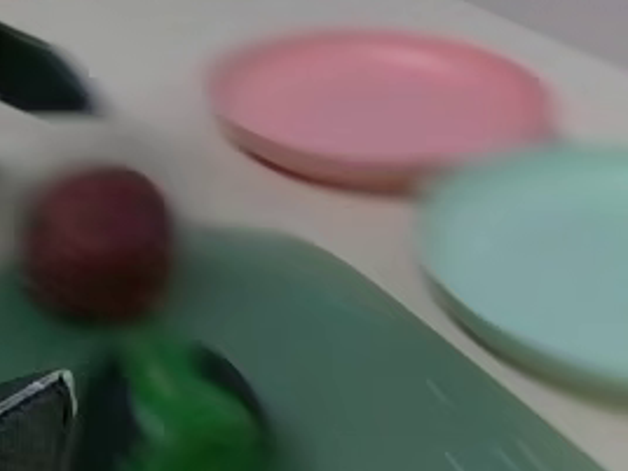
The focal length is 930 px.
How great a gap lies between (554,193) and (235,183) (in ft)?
0.513

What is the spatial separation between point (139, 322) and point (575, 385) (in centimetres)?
16.4

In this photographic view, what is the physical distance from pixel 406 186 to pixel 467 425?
0.573 feet

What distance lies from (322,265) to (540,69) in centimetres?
30.9

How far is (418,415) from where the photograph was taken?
316 mm

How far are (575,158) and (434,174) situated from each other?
7.2 cm

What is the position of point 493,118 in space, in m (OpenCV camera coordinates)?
(0.102, -0.066, 0.541)

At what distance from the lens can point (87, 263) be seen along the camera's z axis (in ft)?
1.067

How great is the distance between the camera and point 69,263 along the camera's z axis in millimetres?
325

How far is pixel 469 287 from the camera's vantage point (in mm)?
386

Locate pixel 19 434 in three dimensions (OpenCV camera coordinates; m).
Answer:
(-0.027, 0.018, 0.082)

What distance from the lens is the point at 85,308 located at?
33.6cm

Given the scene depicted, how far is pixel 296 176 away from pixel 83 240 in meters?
0.170

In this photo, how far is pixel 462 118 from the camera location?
1.789 feet

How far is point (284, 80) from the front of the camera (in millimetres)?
579

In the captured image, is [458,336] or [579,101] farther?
[579,101]

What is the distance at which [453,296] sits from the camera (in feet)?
1.176

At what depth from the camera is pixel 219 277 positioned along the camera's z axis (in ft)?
1.264

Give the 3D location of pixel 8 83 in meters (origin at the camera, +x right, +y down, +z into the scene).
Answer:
(-0.122, -0.060, 0.377)
